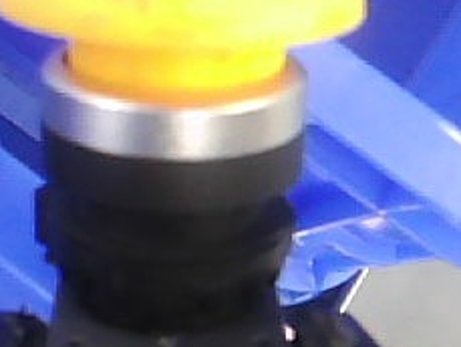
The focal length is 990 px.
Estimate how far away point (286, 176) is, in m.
0.112
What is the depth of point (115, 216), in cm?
10.9
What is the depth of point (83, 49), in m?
0.107
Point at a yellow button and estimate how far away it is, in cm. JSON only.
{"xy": [172, 17], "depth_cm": 9.6}
